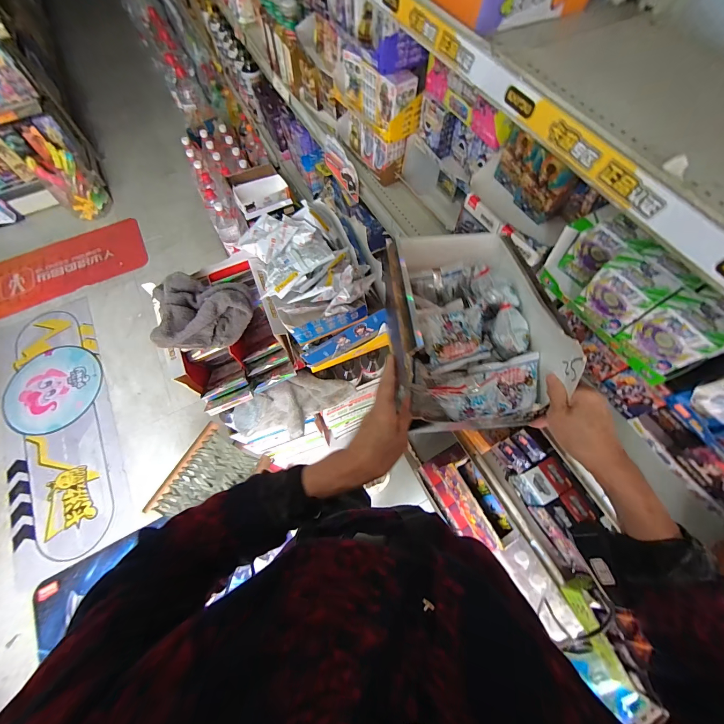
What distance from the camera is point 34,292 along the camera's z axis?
1782 millimetres

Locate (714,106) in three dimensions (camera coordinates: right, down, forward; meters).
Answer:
(0.373, -0.269, 0.344)

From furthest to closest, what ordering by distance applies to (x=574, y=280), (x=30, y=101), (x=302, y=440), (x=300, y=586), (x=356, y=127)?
(x=30, y=101) → (x=302, y=440) → (x=356, y=127) → (x=574, y=280) → (x=300, y=586)

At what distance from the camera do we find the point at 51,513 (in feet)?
4.12

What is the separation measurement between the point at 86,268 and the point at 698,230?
96.26 inches

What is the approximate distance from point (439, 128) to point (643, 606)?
2.631 feet

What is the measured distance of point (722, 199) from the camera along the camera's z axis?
0.29 metres

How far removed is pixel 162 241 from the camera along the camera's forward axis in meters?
1.93

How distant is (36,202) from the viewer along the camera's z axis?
1.98m

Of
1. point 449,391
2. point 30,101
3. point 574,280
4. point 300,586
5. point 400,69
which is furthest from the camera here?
point 30,101

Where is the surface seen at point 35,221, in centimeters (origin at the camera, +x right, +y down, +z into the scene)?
(-200.8, -86.2, 200.2)

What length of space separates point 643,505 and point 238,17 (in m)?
1.77

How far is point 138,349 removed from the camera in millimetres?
1608

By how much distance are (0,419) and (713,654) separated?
87.78 inches

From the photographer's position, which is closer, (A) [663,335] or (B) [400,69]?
(A) [663,335]

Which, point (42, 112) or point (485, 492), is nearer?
point (485, 492)

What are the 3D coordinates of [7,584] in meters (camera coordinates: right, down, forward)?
(-1.248, 0.783, 1.148)

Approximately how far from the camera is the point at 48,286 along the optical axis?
70.12 inches

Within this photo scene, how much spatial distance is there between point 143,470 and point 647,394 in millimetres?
1628

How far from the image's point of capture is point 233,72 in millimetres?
1450

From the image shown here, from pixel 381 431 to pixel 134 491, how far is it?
1.40 m

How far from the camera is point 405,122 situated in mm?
718

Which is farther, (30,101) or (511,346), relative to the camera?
(30,101)
